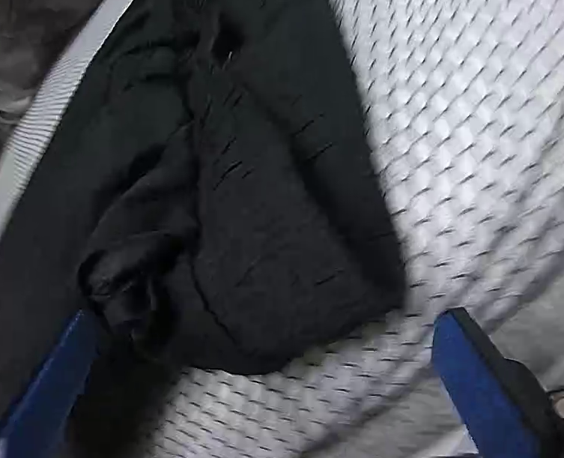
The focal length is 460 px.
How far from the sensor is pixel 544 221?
125 millimetres

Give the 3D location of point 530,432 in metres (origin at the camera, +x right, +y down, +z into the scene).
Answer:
(0.044, 0.037, 0.068)

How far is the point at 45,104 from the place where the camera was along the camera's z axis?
713 millimetres

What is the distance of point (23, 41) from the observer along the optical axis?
73.1 cm

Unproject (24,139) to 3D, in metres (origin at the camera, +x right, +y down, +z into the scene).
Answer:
(-0.470, -0.155, 0.738)

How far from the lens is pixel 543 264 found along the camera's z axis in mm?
127

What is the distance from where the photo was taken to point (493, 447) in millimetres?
78

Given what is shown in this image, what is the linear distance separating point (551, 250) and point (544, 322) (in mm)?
23

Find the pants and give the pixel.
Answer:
(242, 155)

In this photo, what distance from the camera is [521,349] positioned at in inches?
5.10

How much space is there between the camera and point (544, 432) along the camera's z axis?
6.7 cm

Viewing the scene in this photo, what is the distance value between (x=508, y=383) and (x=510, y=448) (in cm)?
1.4

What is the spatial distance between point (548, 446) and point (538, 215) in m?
0.080

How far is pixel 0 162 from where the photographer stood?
83.3 centimetres

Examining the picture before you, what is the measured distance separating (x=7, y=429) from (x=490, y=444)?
0.094 metres
